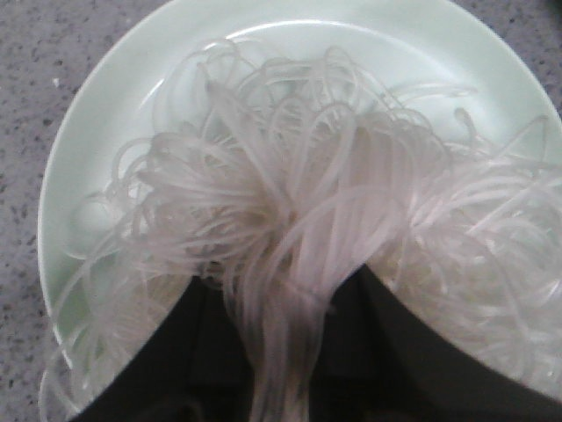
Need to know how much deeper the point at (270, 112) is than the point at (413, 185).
My estimate is 2.1 centimetres.
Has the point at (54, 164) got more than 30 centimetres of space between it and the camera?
No.
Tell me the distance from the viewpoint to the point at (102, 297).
14.3 centimetres or so.
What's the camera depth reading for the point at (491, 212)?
The camera is 14.6 centimetres from the point at (491, 212).
